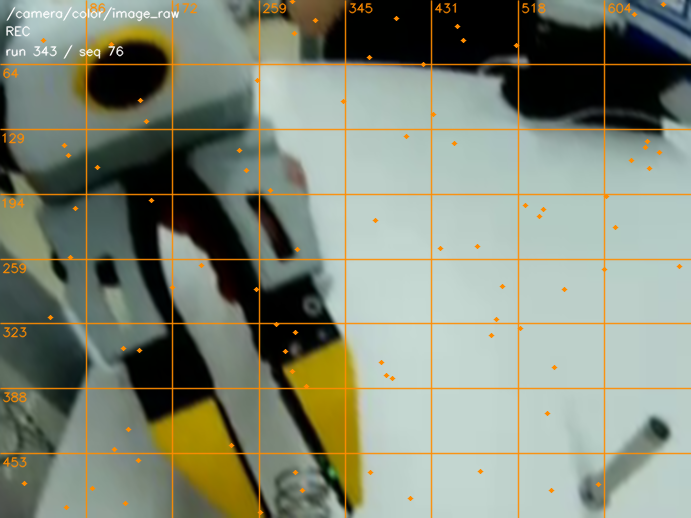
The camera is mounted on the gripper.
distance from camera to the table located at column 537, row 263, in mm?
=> The depth of the table located at column 537, row 263 is 304 millimetres.
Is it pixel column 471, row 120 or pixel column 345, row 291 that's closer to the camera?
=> Measured from the camera, the closer of pixel column 471, row 120 and pixel column 345, row 291 is pixel column 345, row 291.
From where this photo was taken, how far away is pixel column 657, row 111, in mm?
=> Looking through the camera, pixel column 657, row 111 is about 527 millimetres away.
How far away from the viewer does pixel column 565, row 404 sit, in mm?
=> In camera coordinates, pixel column 565, row 404 has a depth of 221 millimetres.
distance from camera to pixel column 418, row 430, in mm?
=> The estimated depth of pixel column 418, row 430 from the camera is 207 millimetres.
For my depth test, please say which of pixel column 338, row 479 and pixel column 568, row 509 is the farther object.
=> Of pixel column 338, row 479 and pixel column 568, row 509, the one farther from the camera is pixel column 568, row 509.
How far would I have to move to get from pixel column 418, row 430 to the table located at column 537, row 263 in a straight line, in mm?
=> The real-world distance between pixel column 418, row 430 and the table located at column 537, row 263 is approximately 153 millimetres.
